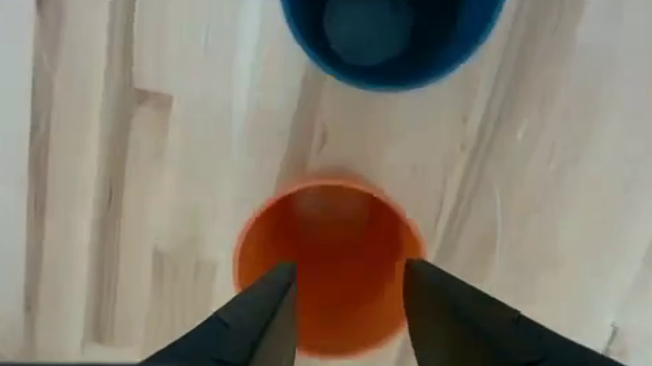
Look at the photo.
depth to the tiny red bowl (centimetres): 26.9
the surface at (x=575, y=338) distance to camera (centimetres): 30.1
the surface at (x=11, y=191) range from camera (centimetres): 27.3
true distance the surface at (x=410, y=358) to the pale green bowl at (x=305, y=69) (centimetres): not in frame
